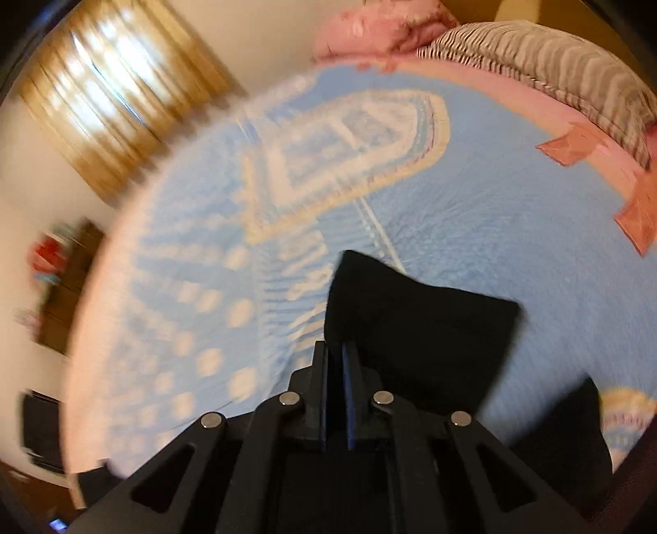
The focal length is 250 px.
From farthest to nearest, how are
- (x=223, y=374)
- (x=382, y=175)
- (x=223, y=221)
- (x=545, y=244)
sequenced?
1. (x=223, y=221)
2. (x=382, y=175)
3. (x=223, y=374)
4. (x=545, y=244)

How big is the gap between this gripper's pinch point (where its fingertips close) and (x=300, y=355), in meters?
0.06

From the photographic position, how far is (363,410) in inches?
2.85

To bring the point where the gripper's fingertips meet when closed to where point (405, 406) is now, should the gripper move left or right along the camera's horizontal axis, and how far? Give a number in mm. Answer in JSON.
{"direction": "right", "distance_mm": 23}

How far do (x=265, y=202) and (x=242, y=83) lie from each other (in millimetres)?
1875

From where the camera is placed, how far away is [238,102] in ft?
4.93

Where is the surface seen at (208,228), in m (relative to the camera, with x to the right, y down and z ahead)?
(-0.183, -0.083, 0.344)

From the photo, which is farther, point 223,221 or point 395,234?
point 223,221

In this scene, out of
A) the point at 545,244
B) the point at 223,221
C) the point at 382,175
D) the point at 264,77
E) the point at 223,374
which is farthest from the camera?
the point at 264,77

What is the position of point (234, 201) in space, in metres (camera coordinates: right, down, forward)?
(-0.145, -0.124, 0.349)

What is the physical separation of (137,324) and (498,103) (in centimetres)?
65.0

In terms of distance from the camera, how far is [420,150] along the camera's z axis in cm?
24.1

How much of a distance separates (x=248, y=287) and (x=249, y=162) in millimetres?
284

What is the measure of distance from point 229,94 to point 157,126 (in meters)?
0.62

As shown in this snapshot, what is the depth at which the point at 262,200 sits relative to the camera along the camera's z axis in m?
0.31

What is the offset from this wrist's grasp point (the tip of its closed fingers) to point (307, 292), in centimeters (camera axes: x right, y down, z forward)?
(-2.0, -2.9, 8.0)

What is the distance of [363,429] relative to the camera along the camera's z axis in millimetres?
65

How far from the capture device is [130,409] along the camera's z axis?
240 millimetres

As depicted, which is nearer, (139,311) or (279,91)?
(139,311)

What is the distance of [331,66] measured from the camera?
24.61 inches

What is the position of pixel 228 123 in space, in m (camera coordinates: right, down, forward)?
(-0.378, -0.597, 0.752)

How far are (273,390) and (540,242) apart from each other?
0.769ft

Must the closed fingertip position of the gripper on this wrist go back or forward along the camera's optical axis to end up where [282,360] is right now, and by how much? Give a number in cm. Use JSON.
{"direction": "forward", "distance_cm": 5.8}

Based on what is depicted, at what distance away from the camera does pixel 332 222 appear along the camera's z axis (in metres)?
0.24

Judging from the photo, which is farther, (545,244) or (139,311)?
(139,311)

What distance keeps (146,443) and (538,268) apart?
1.416 ft

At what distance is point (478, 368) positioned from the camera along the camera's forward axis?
0.396 ft
